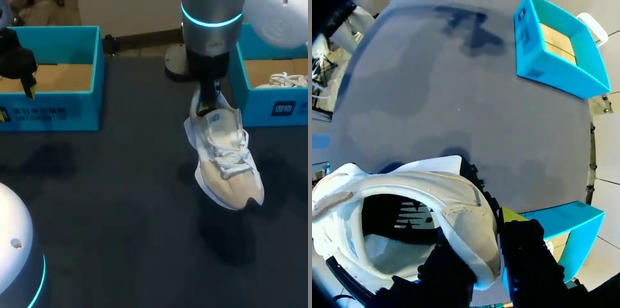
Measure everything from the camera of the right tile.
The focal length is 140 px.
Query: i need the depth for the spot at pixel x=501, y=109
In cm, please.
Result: I'd estimate 32.8 cm.
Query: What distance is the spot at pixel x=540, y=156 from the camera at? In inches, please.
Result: About 13.5 in from the camera.
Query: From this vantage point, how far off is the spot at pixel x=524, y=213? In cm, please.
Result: That's 34.6 cm.
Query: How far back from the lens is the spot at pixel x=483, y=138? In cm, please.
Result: Maybe 33.0 cm.
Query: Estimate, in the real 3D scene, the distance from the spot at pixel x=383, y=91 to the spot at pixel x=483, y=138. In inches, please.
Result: The distance is about 12.5 in.
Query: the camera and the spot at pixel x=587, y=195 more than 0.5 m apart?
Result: Yes.
